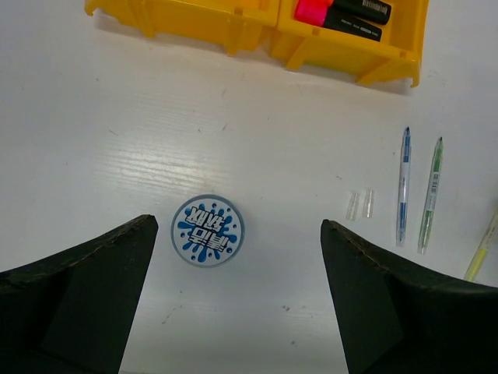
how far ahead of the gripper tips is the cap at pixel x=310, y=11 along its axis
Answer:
About 11.2 in, forward only.
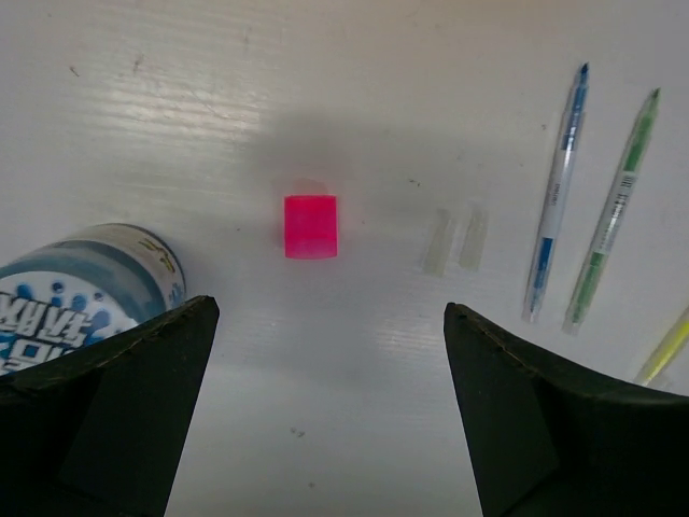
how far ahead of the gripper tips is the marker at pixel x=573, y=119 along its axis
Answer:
About 4.9 in, forward only.
